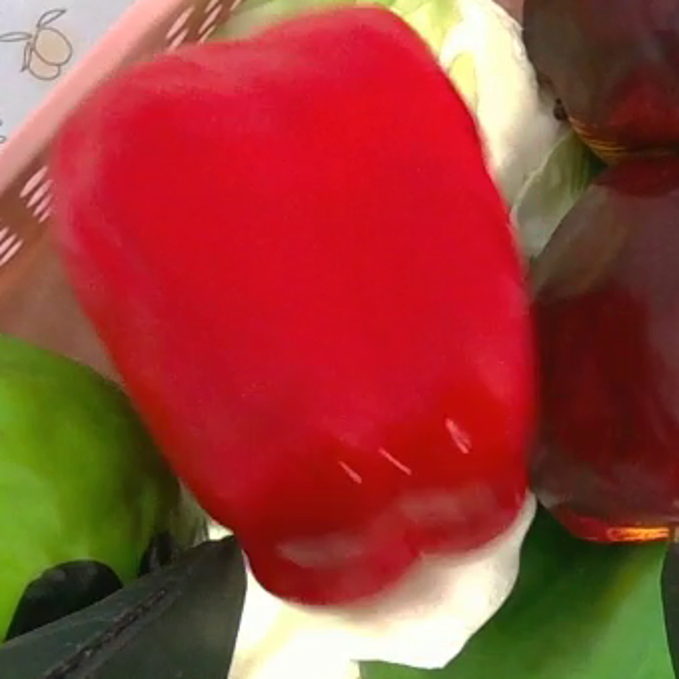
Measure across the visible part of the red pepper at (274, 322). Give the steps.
Actual size: about 5.9 cm
Edges: (123, 379), (512, 233)
Apparent size = sqrt((512 - 123)^2 + (379 - 233)^2) = 415 px
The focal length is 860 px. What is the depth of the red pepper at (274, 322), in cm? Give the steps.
Distance = focal length * actual size / apparent size = 860 * 5.9 / 415 = 12.2 cm
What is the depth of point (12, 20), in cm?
22.3
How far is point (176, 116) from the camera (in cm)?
11.0
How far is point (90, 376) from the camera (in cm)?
13.9
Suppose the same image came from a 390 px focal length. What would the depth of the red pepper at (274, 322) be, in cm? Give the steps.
Distance = focal length * actual size / apparent size = 390 * 5.9 / 415 = 5.5 cm
